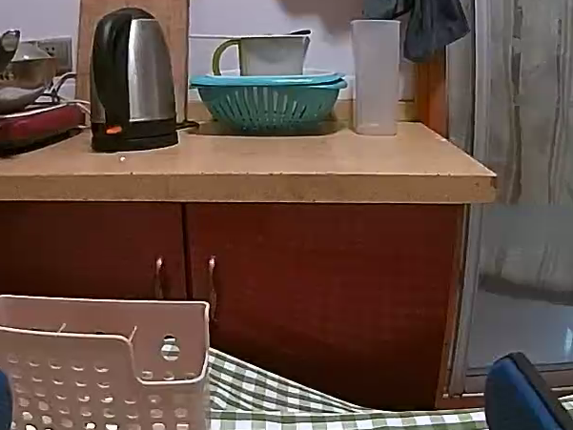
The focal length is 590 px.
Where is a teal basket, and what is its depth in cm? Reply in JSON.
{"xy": [254, 105], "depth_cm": 103.5}
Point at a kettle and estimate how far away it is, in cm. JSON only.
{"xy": [133, 100], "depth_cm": 92.1}
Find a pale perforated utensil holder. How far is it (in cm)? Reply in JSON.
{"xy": [111, 379], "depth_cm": 42.2}
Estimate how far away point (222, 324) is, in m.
0.822
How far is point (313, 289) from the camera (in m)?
0.795
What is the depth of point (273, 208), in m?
0.770
